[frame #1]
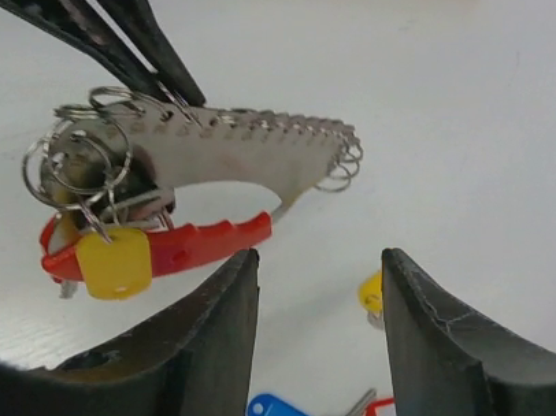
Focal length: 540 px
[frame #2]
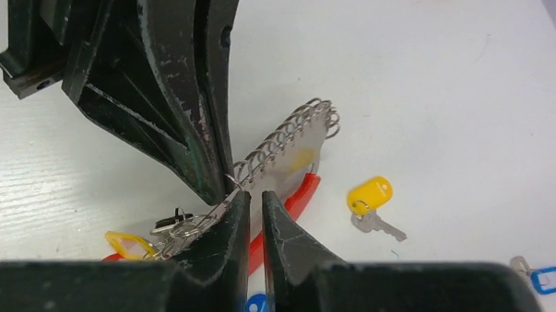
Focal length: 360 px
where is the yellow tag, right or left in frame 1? Left.
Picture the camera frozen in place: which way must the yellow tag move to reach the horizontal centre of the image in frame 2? Right.
